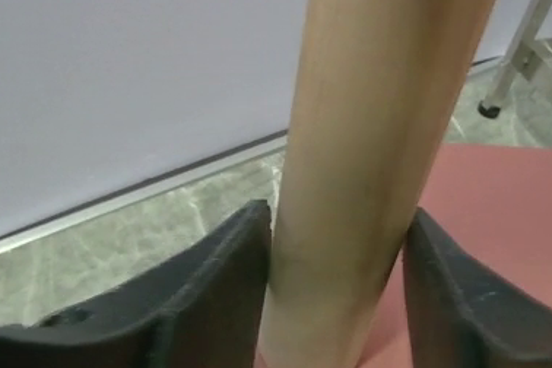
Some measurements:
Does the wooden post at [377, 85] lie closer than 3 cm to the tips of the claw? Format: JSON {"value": false}
